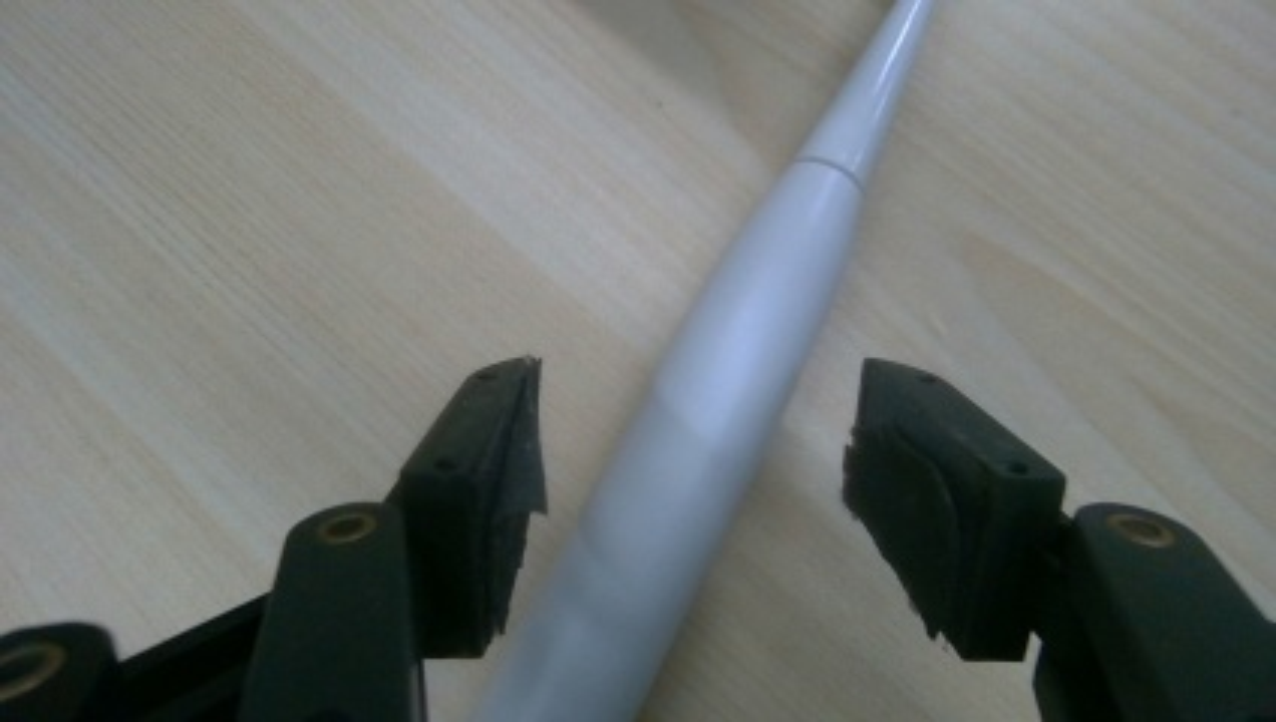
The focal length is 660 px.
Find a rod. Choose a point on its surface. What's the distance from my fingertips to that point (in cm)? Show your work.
Where the fingertips would meet: pixel (688, 399), depth ≈ 11.2 cm
Rod: pixel (597, 636), depth ≈ 11.2 cm
Ahead = object depth - fingertip depth = 11.2 - 11.2 = 0.0 cm
Right of the fingertips ≈ -1.6 cm
Down from the fingertips ≈ 4.1 cm
Total distance = √(ahead² + right² + down²) = √(0.0² + (-1.6)² + 4.1²) = 4.4 cm
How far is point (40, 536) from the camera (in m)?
0.133
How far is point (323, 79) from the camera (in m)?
0.151
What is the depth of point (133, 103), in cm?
15.0
